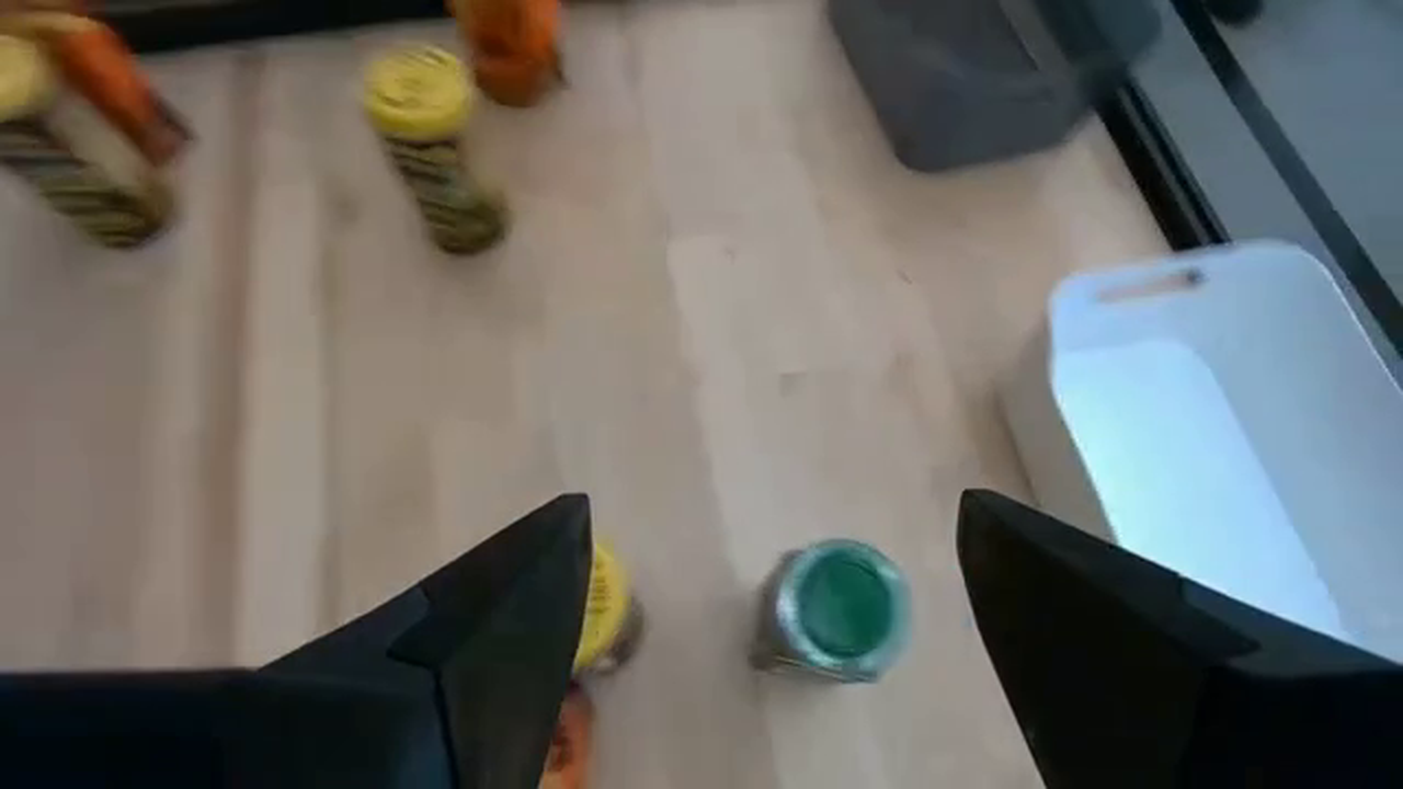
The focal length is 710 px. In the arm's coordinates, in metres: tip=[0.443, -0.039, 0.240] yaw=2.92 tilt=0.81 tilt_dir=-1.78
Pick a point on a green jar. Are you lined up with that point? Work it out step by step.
Green jar: at (836, 608)
Going straight down, the gripper lands at: (738, 667)
Error right in the picture ≈ 0.031 m
Error up in the picture ≈ 0.009 m
Picture right, in the arm's axes = (cos(yaw), sin(yaw)) = (cos(2.92), sin(2.92)) = (-0.976, 0.220)
Picture up, in the arm's axes = (-sin(yaw), cos(yaw)) = (-0.220, -0.976)
Move = error right · picture right + error up · picture up = 0.031 · (-0.976, 0.220) + 0.009 · (-0.220, -0.976) = (-0.032, -0.002) m
New position = tip + move = (0.443, -0.039) + (-0.032, -0.002) = (0.411, -0.041) m
Distance to move = √((-0.032)² + (-0.002)²) = 0.032 m
Lined up (within 0.02 m)? 0.032 ≥ 0.02, so no
